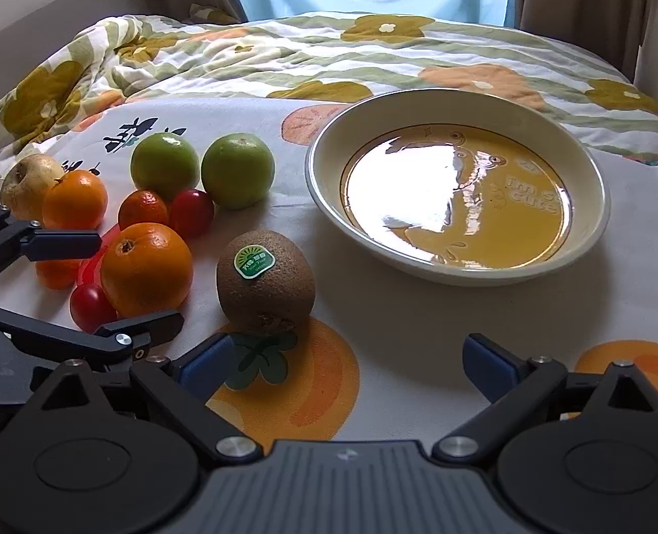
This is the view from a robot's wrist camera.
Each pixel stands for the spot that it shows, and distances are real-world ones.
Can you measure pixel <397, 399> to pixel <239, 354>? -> Best guess: 8.4 centimeters.
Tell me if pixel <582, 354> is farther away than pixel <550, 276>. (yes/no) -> no
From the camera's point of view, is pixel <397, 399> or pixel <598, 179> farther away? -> My answer is pixel <598, 179>.
